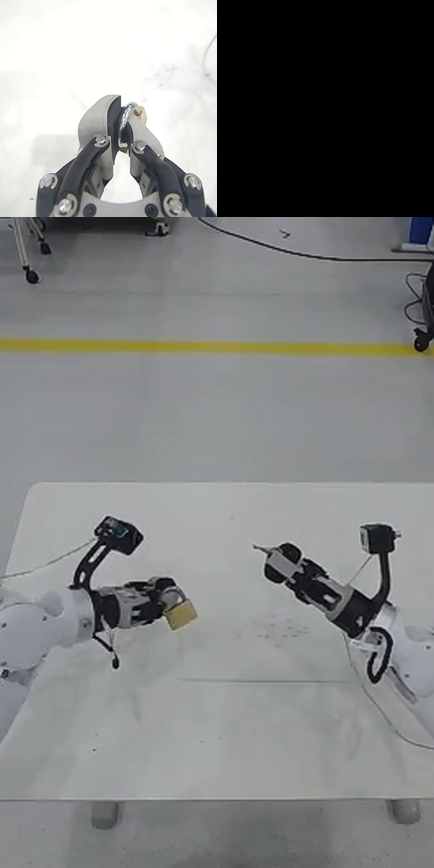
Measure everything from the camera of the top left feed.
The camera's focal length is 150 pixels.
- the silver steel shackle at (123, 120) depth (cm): 11.6
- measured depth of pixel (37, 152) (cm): 20.1
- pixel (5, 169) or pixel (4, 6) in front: pixel (5, 169)
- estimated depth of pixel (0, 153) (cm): 18.9
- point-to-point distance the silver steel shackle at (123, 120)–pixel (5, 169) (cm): 17.0
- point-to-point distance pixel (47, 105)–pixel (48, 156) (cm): 7.0
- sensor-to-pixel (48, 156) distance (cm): 20.5
